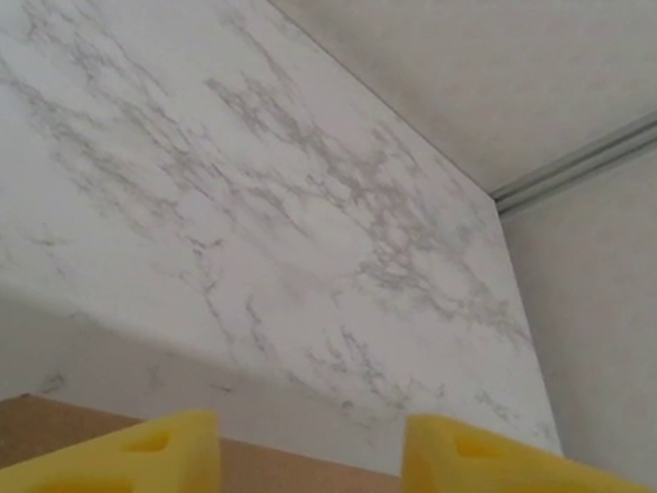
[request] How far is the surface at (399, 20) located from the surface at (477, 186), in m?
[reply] Estimated: 0.297 m.
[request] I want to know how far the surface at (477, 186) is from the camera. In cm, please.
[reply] I'd say 91.2 cm.
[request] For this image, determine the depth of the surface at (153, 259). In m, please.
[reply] It's about 0.364 m away.
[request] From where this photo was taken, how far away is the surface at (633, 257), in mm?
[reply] I'd estimate 851 mm.
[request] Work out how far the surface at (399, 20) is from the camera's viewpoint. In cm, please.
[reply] The depth is 70.2 cm.
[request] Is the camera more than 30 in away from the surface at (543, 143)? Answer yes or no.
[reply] Yes.
